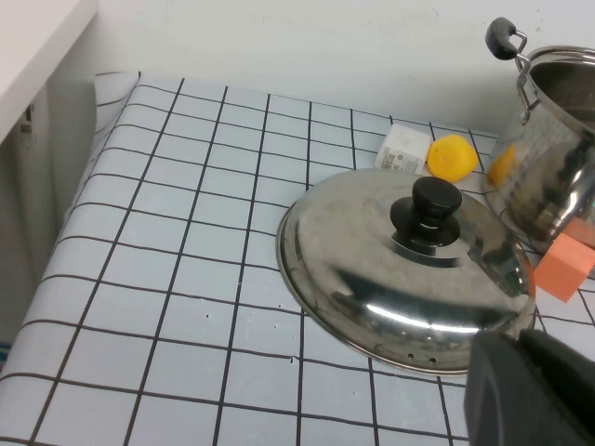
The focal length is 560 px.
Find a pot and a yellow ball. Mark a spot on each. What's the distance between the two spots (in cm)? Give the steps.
Pot: at (540, 180), depth: about 52.6 cm
Yellow ball: at (453, 160), depth: about 60.2 cm
Gap across the image: about 6.6 cm
Depth gap = 60.2 - 52.6 = 7.6 cm
Straight-line distance = sqrt(gap across the image^2 + depth gap^2) = sqrt(6.6^2 + 7.6^2) = 10.1 cm
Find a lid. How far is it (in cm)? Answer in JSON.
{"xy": [395, 260], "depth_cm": 42.3}
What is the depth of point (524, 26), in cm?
66.7
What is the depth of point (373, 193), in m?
0.488
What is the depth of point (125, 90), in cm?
66.5
